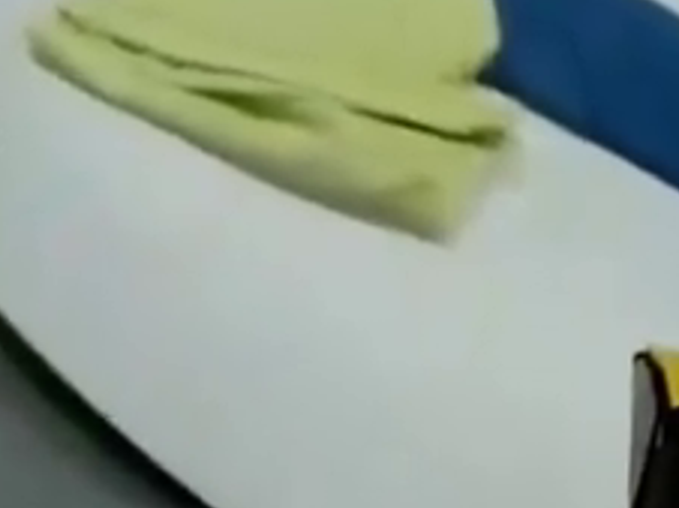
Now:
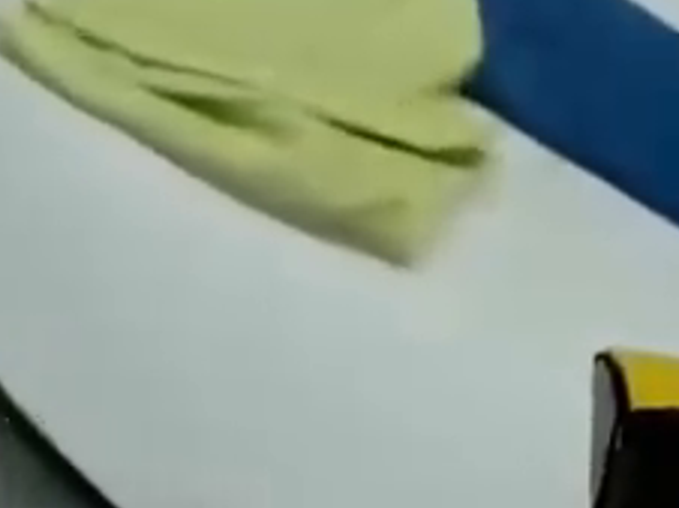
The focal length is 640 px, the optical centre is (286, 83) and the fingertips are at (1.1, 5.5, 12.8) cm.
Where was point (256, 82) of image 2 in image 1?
[288, 78]
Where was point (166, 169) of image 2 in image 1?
[206, 162]
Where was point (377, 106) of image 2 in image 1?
[402, 95]
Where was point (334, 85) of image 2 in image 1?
[361, 77]
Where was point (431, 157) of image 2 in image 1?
[456, 139]
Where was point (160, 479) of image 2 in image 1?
[213, 448]
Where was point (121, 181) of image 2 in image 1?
[164, 175]
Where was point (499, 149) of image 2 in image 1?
[518, 130]
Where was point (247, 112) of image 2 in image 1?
[282, 106]
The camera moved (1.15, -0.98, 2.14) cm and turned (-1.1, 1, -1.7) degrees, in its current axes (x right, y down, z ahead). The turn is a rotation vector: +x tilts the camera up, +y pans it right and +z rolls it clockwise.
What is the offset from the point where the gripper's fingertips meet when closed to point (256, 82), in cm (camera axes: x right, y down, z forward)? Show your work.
Match in image 1: (288, 78)
Lens distortion: small
With the camera's turn undone = (288, 78) rotated by (1.1, -1, 1.7) degrees = (277, 66)
Disparity in x = 277 - 256 = 21 px
Pixels from centre = 277 - 286 = -9 px
Depth = (focal length × move right - pixels from centre × move ahead) / disparity = (640 × 1.15 - (-9) × 2.14) / 21 = (736 - (-19.26)) / 21 = 755.26 / 21 = 36.0 cm
Right of the camera = (x - centre x) × depth / focal length = (256 - 286) × 36.0 / 640 = -1.7 cm
Down from the camera = (y - centre y) × depth / focal length = (82 - 83) × 36.0 / 640 = -0.1 cm
From the fingertips = (right, down, depth) - fingertips = (-1.7, -0.1, 36.0) - (1.1, 5.5, 12.8) = (-2.8, -5.6, 23.2) cm
Is that point where the fingertips would close? no
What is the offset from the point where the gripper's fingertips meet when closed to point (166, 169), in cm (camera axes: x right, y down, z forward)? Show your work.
Match in image 1: (206, 162)
Lens distortion: small
With the camera's turn undone = (206, 162) rotated by (1.1, -1, 1.7) degrees = (193, 147)
Disparity in x = 193 - 166 = 27 px
Pixels from centre = 193 - 286 = -93 px
Depth = (focal length × move right - pixels from centre × move ahead) / disparity = (640 × 1.15 - (-93) × 2.14) / 27 = (736 - (-199.02)) / 27 = 935.02 / 27 = 34.6 cm
Right of the camera = (x - centre x) × depth / focal length = (166 - 286) × 34.6 / 640 = -6.5 cm
Down from the camera = (y - centre y) × depth / focal length = (169 - 83) × 34.6 / 640 = 4.6 cm
From the fingertips = (right, down, depth) - fingertips = (-6.5, 4.6, 34.6) - (1.1, 5.5, 12.8) = (-7.6, -0.9, 21.8) cm
Is that point where the fingertips would close? no
